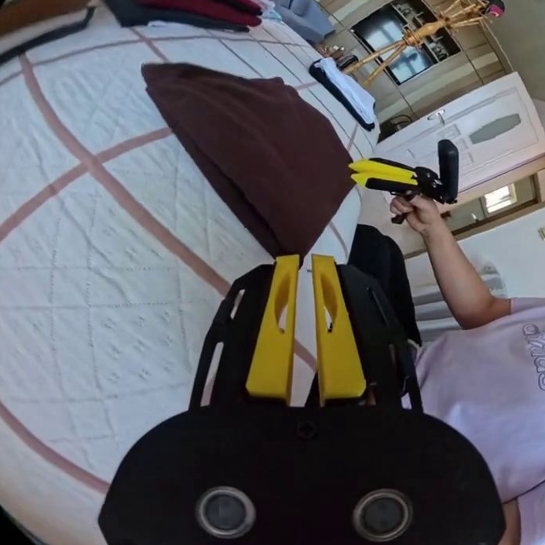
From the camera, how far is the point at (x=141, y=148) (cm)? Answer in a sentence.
The estimated depth of the point at (x=141, y=148) from the camera is 16.3 cm.

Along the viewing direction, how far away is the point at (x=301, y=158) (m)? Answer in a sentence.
In this image, the depth of the point at (x=301, y=158) is roughly 0.297 m.

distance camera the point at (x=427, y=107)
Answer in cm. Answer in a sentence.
The point at (x=427, y=107) lies at roughly 215.1 cm from the camera.

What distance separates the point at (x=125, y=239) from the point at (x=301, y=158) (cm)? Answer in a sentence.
Taking depth into account, the point at (x=125, y=239) and the point at (x=301, y=158) are 26.1 cm apart.

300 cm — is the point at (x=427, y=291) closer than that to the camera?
Yes

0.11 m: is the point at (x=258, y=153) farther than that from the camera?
Yes

